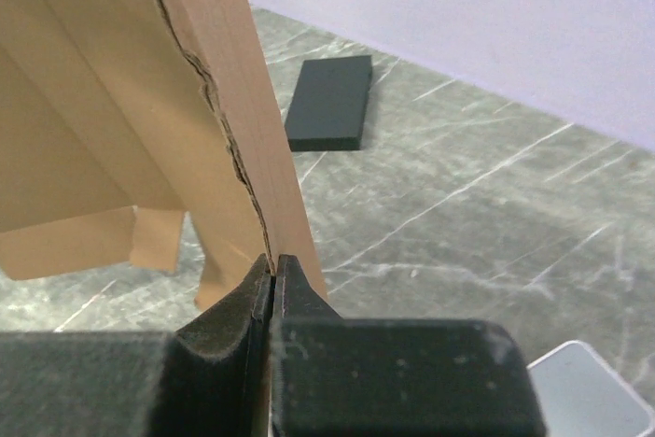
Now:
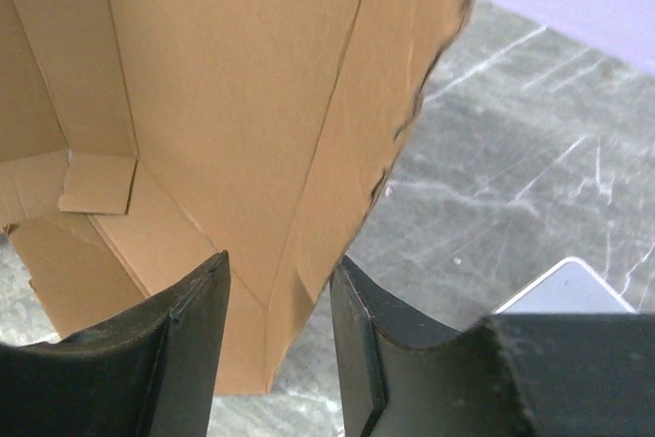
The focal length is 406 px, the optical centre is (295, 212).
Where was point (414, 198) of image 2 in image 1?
[436, 280]
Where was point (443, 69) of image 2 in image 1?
[472, 166]
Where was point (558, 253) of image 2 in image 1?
[570, 335]
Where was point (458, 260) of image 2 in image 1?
hidden
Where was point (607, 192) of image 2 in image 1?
[627, 279]
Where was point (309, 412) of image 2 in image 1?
out of view
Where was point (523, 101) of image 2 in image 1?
[546, 192]
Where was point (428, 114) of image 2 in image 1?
[454, 206]
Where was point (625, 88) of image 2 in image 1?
[653, 178]
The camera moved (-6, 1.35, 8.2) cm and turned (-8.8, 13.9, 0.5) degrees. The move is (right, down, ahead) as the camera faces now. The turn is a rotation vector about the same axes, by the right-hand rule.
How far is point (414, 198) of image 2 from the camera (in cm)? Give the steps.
Match in image 1: (436, 280)
Lens distortion: small
Corrected for the turn = (436, 280) rotated by (8.8, -13.9, -0.5) degrees = (331, 214)
Disparity in x = 331 − 414 = -83 px
Pixels from centre = 331 − 295 = 36 px
Depth = (focal length × move right − pixels from centre × move ahead) ÷ disparity = (406 × (-6) − 36 × 8.2) ÷ (-83) = (-2436 − 295.2) ÷ (-83) = -2731.2 ÷ (-83) = 32.9 cm
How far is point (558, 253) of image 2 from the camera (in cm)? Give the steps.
Match in image 1: (570, 335)
Lens distortion: small
Corrected for the turn = (570, 335) rotated by (8.8, -13.9, -0.5) degrees = (439, 257)
Disparity in x = 439 − 558 = -119 px
Pixels from centre = 439 − 295 = 144 px
Depth = (focal length × move right − pixels from centre × move ahead) ÷ disparity = (406 × (-6) − 144 × 8.2) ÷ (-119) = (-2436 − 1180.8) ÷ (-119) = -3616.8 ÷ (-119) = 30.4 cm
